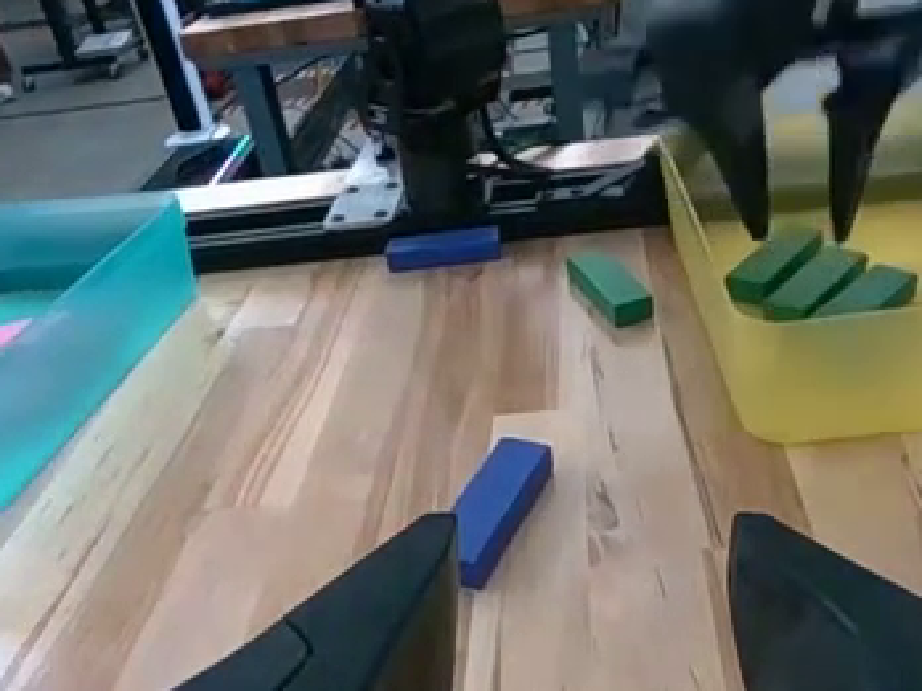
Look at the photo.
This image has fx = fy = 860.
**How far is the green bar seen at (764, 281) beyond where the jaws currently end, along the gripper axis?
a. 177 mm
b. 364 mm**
b

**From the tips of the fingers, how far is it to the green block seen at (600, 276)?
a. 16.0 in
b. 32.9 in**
a

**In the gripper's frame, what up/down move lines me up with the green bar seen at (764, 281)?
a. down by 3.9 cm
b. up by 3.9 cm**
a

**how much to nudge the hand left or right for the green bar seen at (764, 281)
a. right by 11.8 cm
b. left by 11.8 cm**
a

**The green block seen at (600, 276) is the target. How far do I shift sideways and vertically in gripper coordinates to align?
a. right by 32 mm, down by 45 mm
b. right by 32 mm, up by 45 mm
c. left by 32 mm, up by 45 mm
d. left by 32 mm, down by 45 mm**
a

